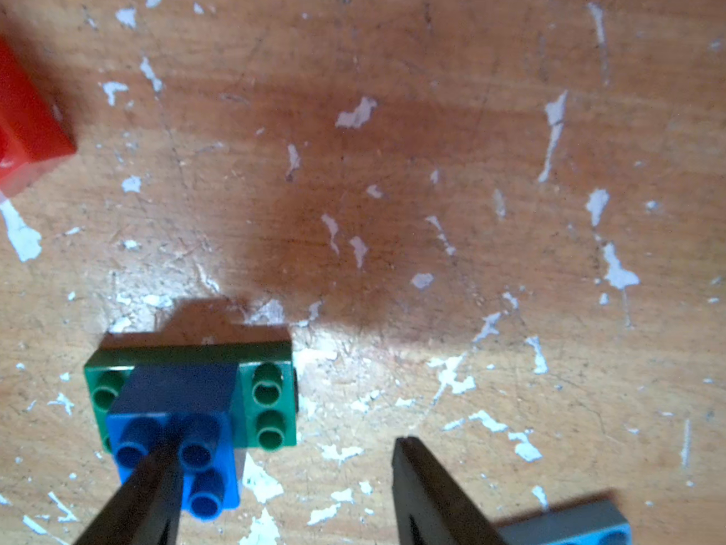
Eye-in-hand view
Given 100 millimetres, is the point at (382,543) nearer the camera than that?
No

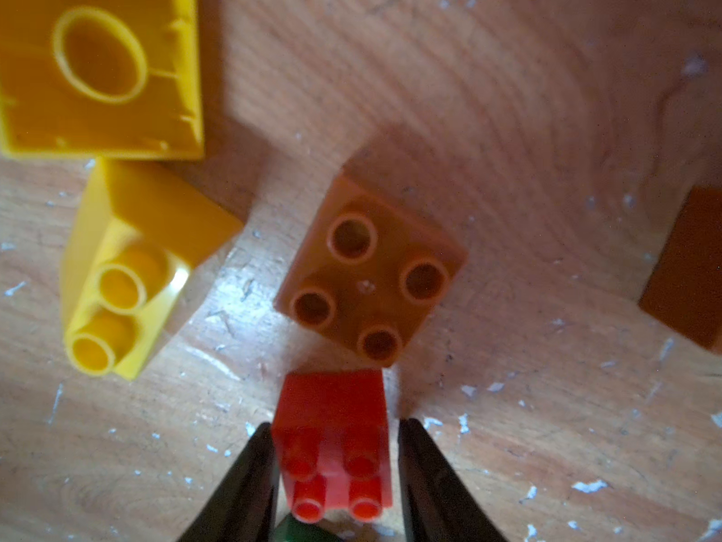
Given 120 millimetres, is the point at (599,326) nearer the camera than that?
Yes

